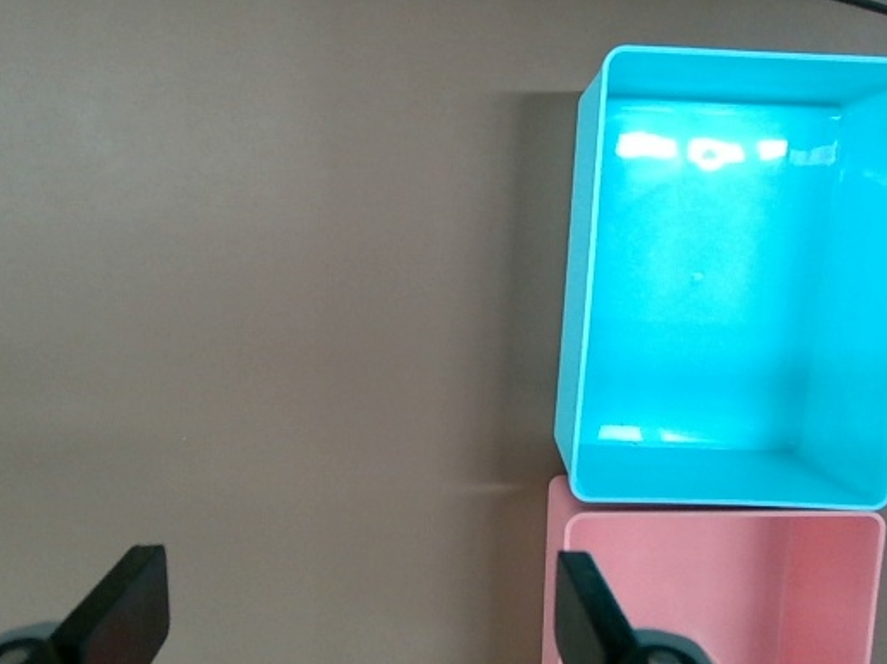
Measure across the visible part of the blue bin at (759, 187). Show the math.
Actual size: about 31.6 cm
Edges: (736, 503), (769, 53)
Size in pixels = sqrt((769 - 736)^2 + (503 - 53)^2) = 451 px
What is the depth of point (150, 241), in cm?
55.2
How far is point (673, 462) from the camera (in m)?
0.551
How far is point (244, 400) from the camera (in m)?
0.572
